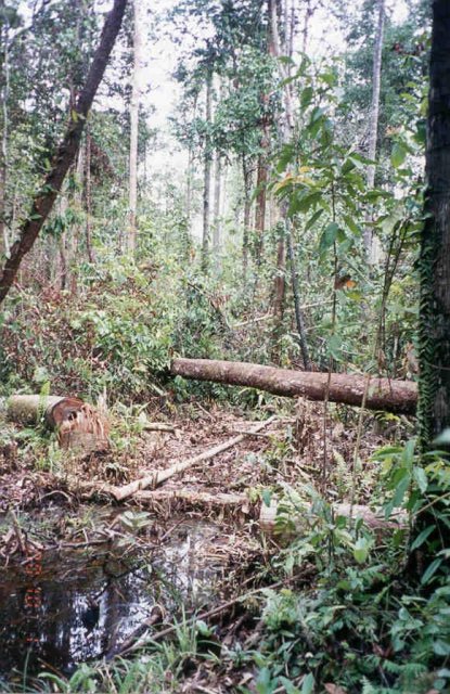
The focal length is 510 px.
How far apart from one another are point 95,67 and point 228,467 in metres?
3.94

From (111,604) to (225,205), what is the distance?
3480 centimetres

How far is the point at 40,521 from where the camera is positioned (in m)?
4.46

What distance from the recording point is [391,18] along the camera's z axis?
621 inches

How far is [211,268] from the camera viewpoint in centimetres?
1047

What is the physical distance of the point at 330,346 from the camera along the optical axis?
113 inches

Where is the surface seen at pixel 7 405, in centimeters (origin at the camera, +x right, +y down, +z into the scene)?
(-267, 71, 627)

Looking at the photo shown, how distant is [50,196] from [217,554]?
9.08 ft

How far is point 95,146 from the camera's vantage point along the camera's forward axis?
15445 mm

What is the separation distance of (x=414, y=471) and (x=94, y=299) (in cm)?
644

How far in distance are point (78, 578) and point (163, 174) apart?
28829 millimetres

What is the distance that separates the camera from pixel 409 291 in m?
5.64

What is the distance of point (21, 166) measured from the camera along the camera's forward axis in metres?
5.99

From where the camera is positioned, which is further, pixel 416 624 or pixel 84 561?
pixel 84 561

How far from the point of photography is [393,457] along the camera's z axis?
226 centimetres

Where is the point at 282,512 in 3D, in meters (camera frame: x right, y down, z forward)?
(0.35, 1.02, 3.15)

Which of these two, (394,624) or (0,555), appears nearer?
(394,624)

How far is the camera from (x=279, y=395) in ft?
21.8

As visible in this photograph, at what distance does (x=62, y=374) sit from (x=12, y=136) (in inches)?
207

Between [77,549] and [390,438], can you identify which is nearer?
[77,549]

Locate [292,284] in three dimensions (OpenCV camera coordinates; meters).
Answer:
(1.14, -1.05, 8.66)

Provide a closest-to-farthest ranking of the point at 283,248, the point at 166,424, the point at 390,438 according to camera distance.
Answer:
the point at 390,438 → the point at 166,424 → the point at 283,248

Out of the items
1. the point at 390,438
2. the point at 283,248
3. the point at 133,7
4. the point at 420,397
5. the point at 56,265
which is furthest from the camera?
the point at 133,7
